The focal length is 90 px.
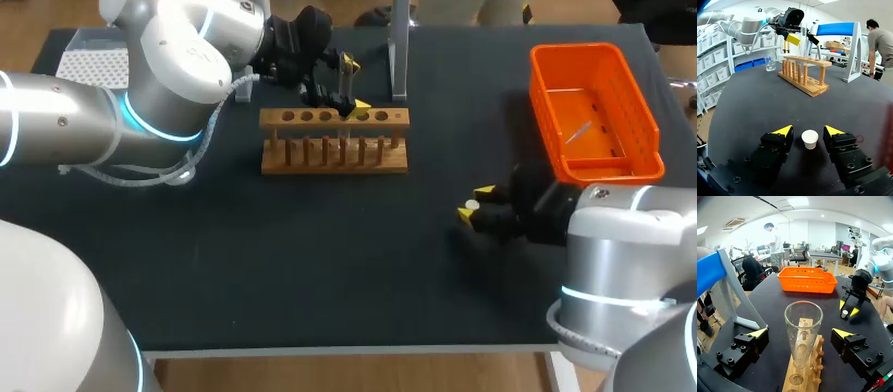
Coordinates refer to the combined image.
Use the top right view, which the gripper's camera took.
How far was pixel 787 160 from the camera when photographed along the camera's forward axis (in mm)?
94

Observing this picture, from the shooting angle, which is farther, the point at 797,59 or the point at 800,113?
the point at 797,59

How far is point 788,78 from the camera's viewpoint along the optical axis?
0.308 meters

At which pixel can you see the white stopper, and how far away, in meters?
(810,139), 0.095 meters

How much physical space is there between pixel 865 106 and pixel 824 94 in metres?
0.119

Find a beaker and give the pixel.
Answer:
(770,63)

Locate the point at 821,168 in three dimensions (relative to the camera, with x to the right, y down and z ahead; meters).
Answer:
(0.029, 0.091, 0.078)

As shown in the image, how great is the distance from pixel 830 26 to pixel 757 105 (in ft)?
1.505

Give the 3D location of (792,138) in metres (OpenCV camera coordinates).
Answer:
(-0.005, 0.061, 0.120)

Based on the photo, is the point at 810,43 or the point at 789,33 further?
the point at 810,43

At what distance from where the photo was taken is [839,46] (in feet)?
9.308

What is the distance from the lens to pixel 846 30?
0.228 metres

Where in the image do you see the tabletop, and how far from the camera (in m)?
[758,102], 0.217 m

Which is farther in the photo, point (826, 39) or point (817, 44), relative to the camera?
point (826, 39)

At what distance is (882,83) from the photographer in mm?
268

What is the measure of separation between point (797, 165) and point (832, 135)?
6.2cm

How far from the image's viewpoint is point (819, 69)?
0.447 meters

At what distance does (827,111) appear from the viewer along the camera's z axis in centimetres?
16.8

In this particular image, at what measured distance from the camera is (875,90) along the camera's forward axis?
0.214 m

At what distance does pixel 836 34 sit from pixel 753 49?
167.7cm
